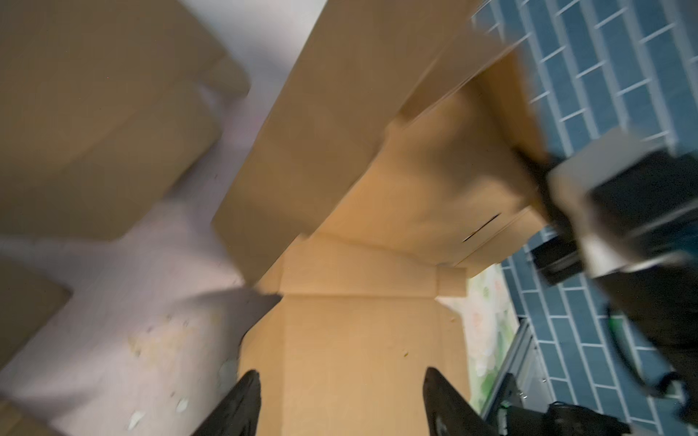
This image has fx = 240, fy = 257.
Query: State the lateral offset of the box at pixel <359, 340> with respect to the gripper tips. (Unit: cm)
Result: 2.3 cm to the right
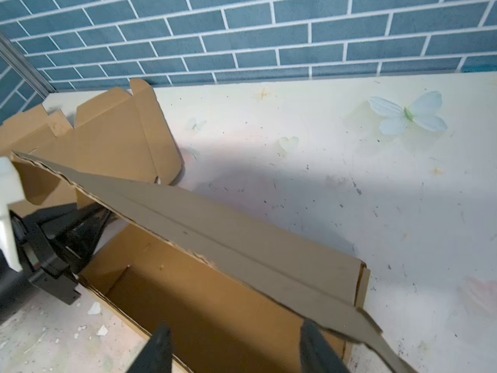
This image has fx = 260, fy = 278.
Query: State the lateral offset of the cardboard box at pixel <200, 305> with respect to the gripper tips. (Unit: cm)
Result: 3.7 cm to the left
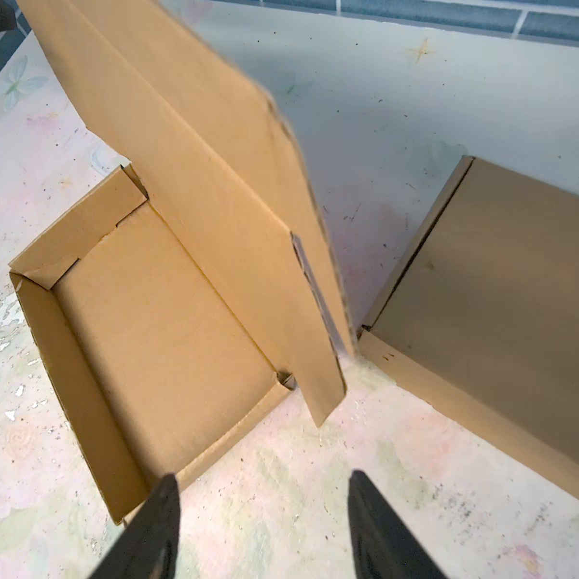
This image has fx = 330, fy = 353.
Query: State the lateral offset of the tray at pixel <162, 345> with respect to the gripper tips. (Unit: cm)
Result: 9.6 cm to the left
